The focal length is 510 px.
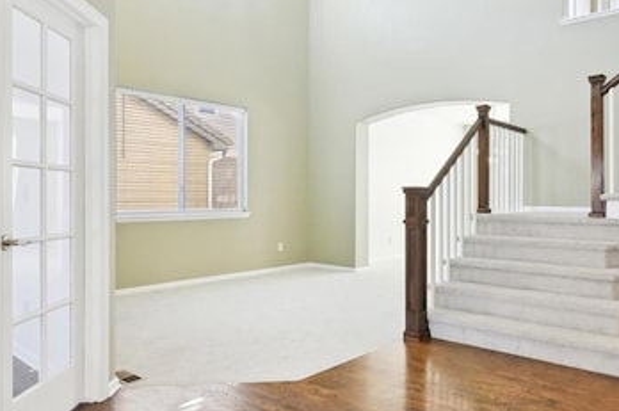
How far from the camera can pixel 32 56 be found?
7.82ft

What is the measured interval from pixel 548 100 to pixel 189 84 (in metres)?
4.19

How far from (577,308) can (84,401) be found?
2944 millimetres

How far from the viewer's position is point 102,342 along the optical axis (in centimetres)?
281

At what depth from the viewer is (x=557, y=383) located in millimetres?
2761

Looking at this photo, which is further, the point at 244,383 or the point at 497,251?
the point at 497,251

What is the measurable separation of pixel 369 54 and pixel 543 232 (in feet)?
13.2

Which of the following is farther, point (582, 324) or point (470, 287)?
point (470, 287)

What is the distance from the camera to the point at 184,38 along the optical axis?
20.6 ft

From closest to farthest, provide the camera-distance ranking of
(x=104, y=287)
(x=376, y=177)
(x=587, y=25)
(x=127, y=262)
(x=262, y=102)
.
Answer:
(x=104, y=287)
(x=587, y=25)
(x=127, y=262)
(x=262, y=102)
(x=376, y=177)

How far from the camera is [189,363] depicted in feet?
11.3

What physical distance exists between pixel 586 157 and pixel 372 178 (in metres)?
3.87

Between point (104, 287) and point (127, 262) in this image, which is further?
point (127, 262)

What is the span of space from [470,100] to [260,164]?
9.75 feet

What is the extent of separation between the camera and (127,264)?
584 cm

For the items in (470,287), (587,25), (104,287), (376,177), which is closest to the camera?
(104,287)

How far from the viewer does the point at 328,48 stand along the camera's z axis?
7.53m

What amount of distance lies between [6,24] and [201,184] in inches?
175

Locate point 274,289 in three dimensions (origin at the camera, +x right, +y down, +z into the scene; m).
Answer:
(-0.36, 0.96, 5.97)

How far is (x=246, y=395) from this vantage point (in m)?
2.84

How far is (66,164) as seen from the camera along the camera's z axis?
2.65m

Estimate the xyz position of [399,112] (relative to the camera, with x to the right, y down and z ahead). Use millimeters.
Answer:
(1248, -1259, 6760)

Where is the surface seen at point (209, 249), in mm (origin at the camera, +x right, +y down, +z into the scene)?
(-1195, 544, 6545)
